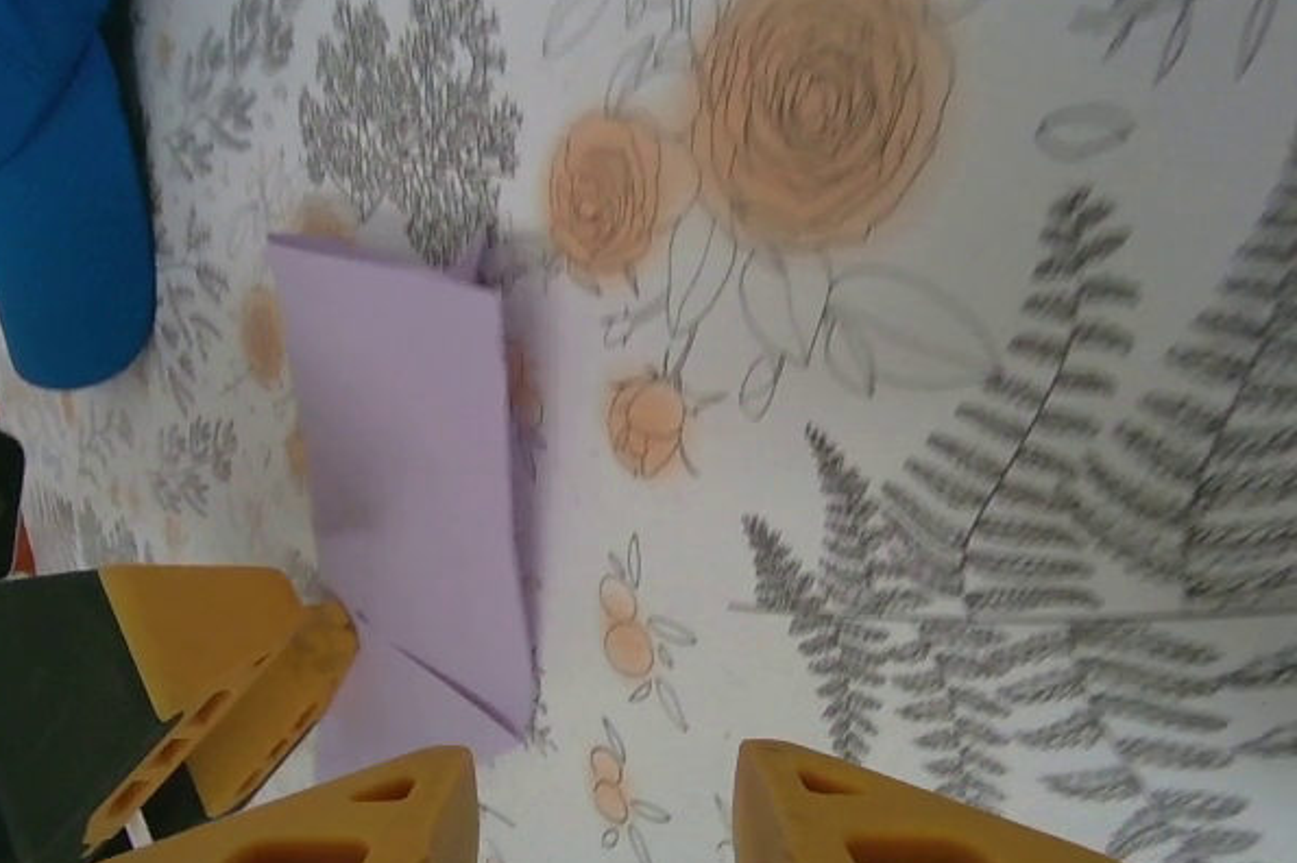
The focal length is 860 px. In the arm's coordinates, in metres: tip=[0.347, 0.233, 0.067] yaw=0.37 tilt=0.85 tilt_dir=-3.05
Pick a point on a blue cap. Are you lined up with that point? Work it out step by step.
Blue cap: at (33, 149)
Where the gripper would land if lowered straight down: (862, 643)
Offset right in the picture: about -0.295 m
Offset up in the picture: about 0.092 m
Picture right, in the arm's axes = (cos(yaw), sin(yaw)) = (cos(0.37), sin(0.37)) = (0.932, 0.362)
Picture up, in the arm's axes = (-sin(yaw), cos(yaw)) = (-0.362, 0.932)
Move = offset right * picture right + offset up * picture up = -0.295 * (0.932, 0.362) + 0.092 * (-0.362, 0.932) = (-0.308, -0.021) m
Goal = tip + move = (0.347, 0.233) + (-0.308, -0.021) = (0.039, 0.212) m
Distance to move = sqrt((-0.308)^2 + (-0.021)^2) = 0.309 m
Lined up (within 0.02 m)? 0.309 >= 0.02, so no
